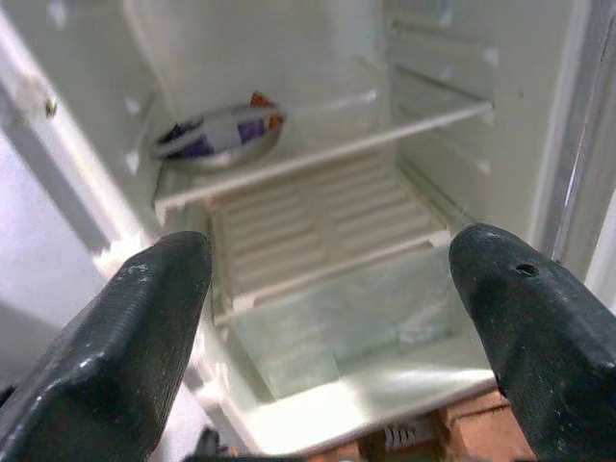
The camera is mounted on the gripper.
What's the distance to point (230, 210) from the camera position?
66.7 centimeters
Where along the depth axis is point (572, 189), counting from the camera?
37.6 centimeters
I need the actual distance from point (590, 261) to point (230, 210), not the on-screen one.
50.4 centimeters
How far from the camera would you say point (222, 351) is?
49.9 centimeters
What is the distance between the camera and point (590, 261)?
37.5 centimeters
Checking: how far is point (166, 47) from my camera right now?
55.0 centimeters
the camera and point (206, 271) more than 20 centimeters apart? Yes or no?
no
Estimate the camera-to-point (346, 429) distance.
59.4 centimeters
